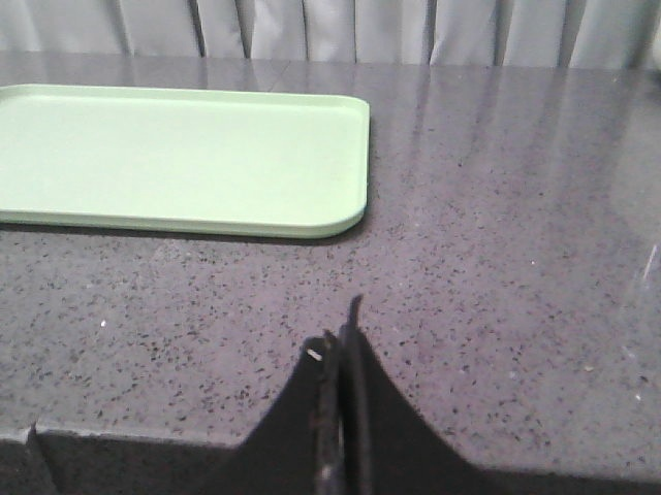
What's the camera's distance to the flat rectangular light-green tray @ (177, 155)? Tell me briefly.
The depth is 394 mm.
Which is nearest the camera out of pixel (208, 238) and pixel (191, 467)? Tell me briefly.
Pixel (191, 467), by the look of it.
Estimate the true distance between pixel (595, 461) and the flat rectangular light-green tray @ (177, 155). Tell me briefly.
Straight line: 333 mm.
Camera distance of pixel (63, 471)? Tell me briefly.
About 188 mm from the camera.
